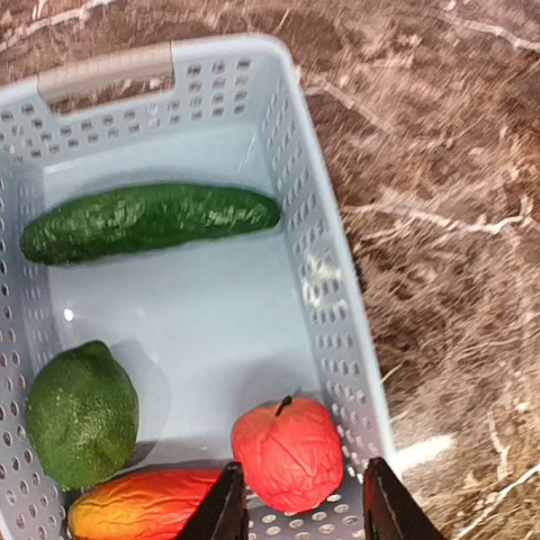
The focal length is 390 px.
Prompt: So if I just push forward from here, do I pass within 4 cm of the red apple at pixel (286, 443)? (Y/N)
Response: N

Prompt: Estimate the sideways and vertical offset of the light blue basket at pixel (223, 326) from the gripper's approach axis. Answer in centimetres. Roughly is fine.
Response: left 5 cm, down 4 cm

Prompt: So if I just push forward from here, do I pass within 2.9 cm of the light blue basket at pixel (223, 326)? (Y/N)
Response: N

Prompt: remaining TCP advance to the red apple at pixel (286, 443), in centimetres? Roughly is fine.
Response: 7 cm

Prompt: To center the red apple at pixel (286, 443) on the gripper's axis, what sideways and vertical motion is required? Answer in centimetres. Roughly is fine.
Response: left 1 cm, down 7 cm

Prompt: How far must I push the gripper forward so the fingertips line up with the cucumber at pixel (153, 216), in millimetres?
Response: 146 mm

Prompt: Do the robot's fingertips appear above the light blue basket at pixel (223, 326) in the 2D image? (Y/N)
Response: N

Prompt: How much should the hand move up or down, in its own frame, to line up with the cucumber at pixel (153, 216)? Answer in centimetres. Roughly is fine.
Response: up 3 cm

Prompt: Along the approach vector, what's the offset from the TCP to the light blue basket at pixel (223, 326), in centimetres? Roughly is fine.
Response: 15 cm

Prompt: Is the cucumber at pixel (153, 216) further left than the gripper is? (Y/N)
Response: Y

